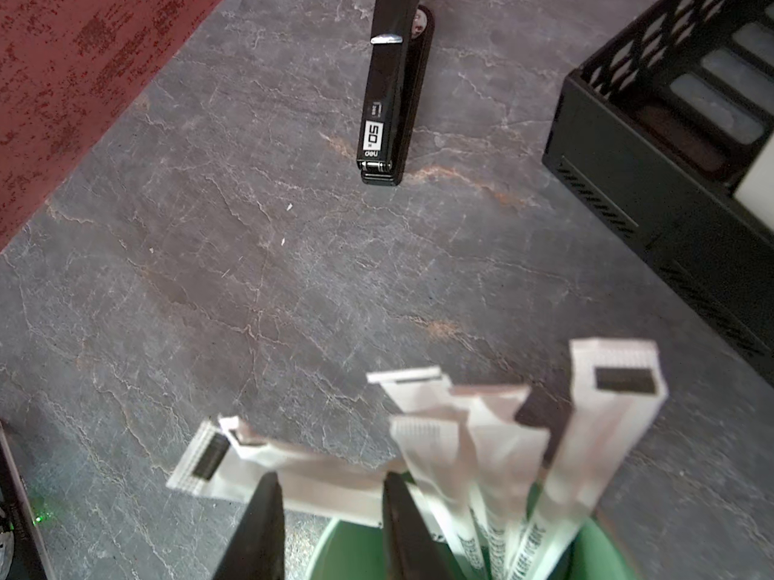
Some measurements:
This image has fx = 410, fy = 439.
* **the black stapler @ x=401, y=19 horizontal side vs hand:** Right.
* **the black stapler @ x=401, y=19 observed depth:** 11.5 inches.
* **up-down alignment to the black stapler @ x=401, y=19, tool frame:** Up by 4.2 inches.
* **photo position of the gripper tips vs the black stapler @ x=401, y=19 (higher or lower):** Lower.
